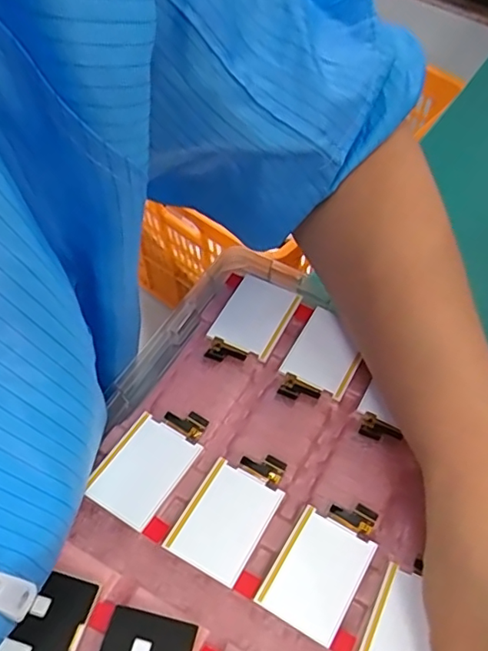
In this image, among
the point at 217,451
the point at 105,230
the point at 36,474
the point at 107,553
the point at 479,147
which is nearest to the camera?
the point at 36,474

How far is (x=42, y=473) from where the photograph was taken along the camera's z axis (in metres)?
0.190

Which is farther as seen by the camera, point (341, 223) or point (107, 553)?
point (341, 223)

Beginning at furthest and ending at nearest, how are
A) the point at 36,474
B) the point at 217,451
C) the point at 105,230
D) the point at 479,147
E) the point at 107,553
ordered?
the point at 479,147
the point at 217,451
the point at 107,553
the point at 105,230
the point at 36,474

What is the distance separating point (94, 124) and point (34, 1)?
0.106 feet

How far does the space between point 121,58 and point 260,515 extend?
0.180 m

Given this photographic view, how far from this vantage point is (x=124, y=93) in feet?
0.568

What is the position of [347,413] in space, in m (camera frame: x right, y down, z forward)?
(0.053, 0.045, 0.275)

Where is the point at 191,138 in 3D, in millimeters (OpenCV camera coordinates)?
(-20, -71, 221)

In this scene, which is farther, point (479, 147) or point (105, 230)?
point (479, 147)

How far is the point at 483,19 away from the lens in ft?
7.665

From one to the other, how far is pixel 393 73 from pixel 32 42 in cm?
15.2

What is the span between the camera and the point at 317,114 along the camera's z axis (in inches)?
8.89

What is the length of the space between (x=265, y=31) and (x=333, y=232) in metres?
0.092

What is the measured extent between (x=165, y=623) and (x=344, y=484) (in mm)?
98

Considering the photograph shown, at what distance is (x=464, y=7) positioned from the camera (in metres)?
2.194

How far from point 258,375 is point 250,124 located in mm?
123

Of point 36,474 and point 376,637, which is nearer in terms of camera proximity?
point 36,474

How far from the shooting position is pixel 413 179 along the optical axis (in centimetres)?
25.4

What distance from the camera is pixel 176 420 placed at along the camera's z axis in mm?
265

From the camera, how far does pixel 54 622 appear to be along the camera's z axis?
0.215 metres

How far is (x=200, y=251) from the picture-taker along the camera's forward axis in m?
1.053

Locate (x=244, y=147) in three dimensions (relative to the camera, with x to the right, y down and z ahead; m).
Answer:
(0.001, -0.070, 0.225)
